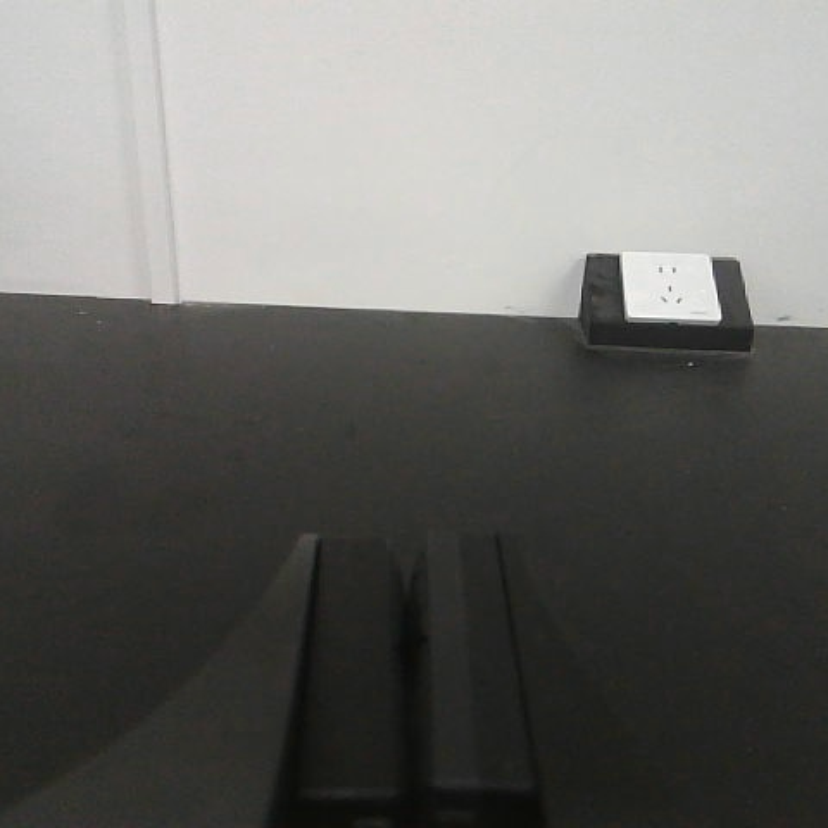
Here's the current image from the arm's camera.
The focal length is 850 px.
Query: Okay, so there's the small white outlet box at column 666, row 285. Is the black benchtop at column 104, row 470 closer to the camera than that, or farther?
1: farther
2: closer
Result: 2
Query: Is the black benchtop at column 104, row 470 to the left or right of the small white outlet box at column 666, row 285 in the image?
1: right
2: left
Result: 2
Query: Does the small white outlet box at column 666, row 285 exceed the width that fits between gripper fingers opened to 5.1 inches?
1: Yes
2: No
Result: 2
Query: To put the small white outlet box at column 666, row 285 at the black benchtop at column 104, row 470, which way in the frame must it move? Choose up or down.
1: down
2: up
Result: 1
